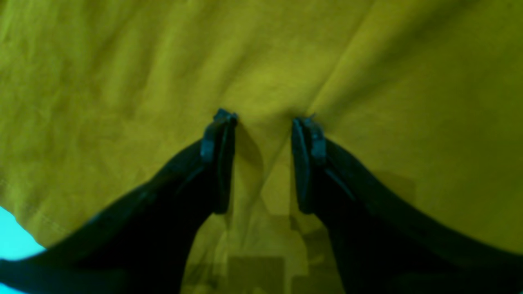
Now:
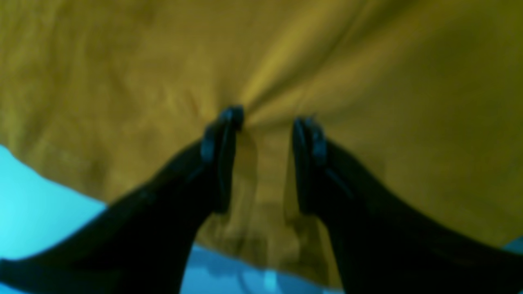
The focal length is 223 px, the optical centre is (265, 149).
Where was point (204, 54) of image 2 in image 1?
hidden
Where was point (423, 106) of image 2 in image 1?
[426, 185]
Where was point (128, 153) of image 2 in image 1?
hidden
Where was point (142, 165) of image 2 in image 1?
hidden
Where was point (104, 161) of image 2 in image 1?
hidden
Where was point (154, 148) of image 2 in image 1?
hidden
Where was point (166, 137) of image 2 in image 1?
hidden
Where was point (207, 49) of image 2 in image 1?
hidden
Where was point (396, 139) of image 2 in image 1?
hidden
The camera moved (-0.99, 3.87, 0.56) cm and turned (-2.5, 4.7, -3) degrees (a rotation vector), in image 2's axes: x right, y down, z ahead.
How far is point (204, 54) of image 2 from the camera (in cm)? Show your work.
In image 1: hidden, so can't triangulate
Depth ~ 11.6 cm
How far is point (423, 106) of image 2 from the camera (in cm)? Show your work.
In image 1: (426, 185)
Lens distortion: small
Corrected for the turn = (426, 185) rotated by (2.5, -4.7, 3) degrees = (397, 181)
Disparity in y = 181 - 106 = 75 px
Pixels from centre = 181 - 149 = 32 px
Depth = (focal length * move down - pixels from centre * move ahead) / disparity = (223 * 3.87 - 32 * 0.56) / 75 = (863.01 - 17.92) / 75 = 845.09 / 75 = 11.3 cm
